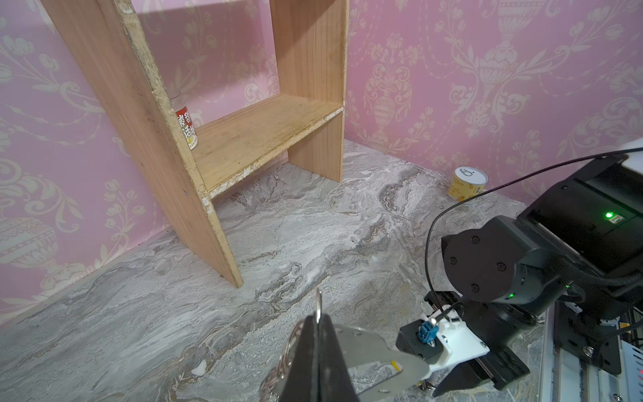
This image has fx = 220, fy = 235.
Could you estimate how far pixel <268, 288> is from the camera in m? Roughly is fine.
0.44 m
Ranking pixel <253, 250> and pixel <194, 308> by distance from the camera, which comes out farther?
Pixel <253, 250>
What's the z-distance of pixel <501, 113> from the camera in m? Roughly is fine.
0.60 m
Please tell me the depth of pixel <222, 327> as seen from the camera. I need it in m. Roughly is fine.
0.39 m
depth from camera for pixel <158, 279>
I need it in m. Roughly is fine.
0.46 m
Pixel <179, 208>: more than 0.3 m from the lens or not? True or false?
True
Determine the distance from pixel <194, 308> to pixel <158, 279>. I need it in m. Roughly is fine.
0.11 m
